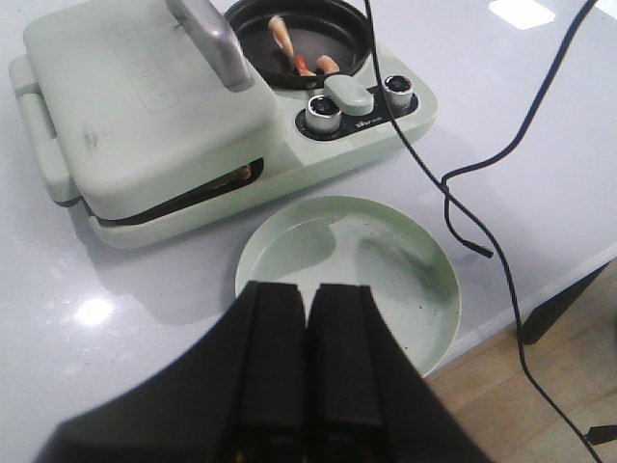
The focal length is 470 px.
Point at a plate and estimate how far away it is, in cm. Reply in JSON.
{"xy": [348, 240], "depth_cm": 43.6}
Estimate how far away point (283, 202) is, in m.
0.461
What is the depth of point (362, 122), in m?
0.455
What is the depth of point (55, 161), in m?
0.357
